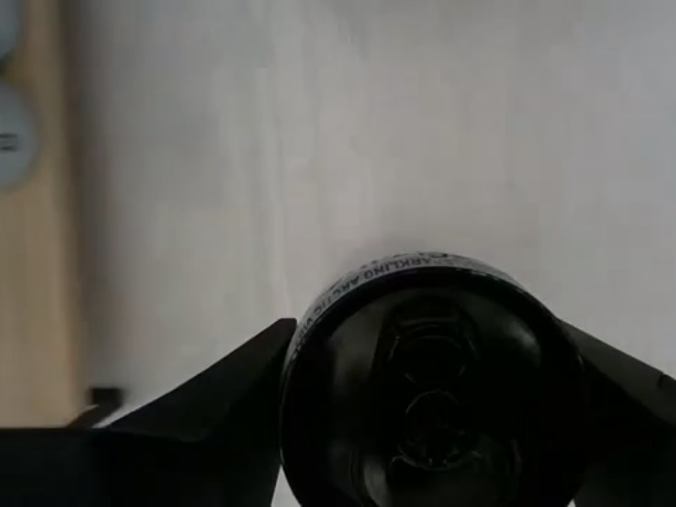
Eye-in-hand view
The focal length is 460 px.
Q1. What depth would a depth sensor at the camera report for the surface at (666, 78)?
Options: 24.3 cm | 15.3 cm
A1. 24.3 cm

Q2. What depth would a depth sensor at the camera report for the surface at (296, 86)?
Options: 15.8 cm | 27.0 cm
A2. 27.0 cm

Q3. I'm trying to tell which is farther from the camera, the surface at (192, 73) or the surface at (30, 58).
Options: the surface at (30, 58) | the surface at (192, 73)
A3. the surface at (192, 73)

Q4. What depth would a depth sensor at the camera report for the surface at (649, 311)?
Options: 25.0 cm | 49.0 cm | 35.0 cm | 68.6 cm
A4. 25.0 cm

